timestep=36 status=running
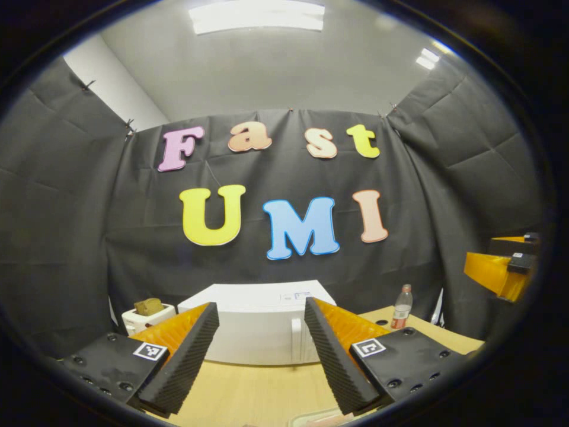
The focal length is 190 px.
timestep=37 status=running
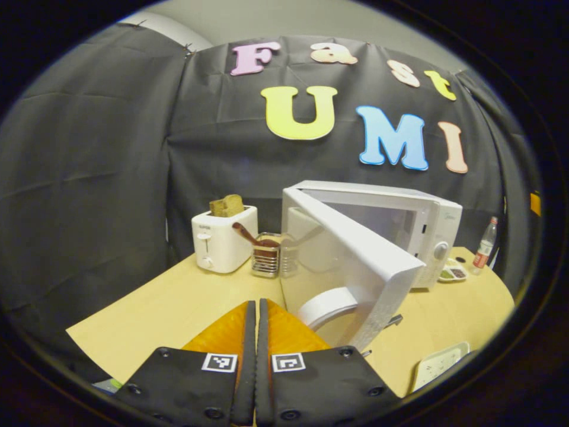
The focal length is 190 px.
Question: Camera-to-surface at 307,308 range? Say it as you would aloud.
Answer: One hundred thirty-four millimetres

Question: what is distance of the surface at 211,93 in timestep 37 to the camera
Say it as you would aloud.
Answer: Seven hundred forty-eight millimetres

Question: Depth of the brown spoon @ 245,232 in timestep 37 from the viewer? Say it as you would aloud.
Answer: Four hundred fifty-two millimetres

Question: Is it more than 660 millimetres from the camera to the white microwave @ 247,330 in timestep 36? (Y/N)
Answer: N

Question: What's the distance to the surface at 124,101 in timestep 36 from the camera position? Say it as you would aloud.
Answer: One thousand two hundred twenty-five millimetres

